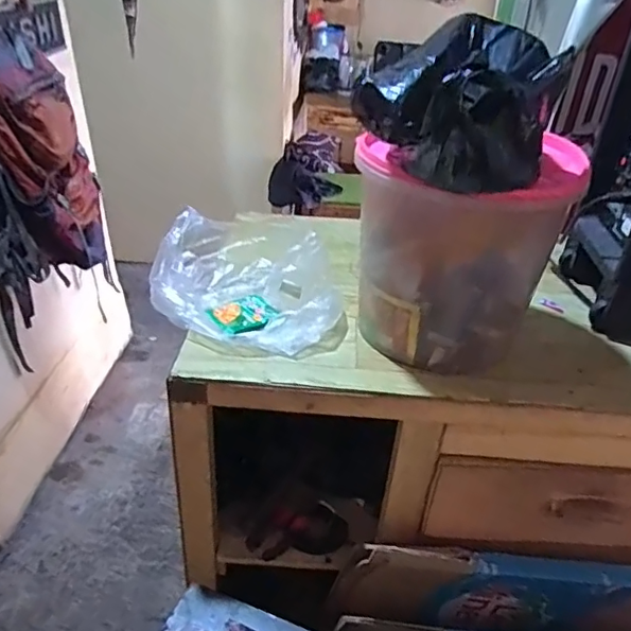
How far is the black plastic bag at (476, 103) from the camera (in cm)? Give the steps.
Edges: (353, 88), (541, 147)
Physical size ≈ 18.8 cm
Apparent size = sqrt((541 - 353)^2 + (147 - 88)^2) = 197 px
Focal length ≈ 600 px
Distance from the camera = focal length * physical size / apparent size = 600 * 18.8 / 197 = 57.3 cm
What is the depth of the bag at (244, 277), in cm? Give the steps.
Edges: (150, 292), (341, 293)
Physical size ≈ 25.8 cm
Apparent size = sqrt((341 - 150)^2 + (293 - 292)^2) = 191 px
Distance from the camera = focal length * physical size / apparent size = 600 * 25.8 / 191 = 81.0 cm
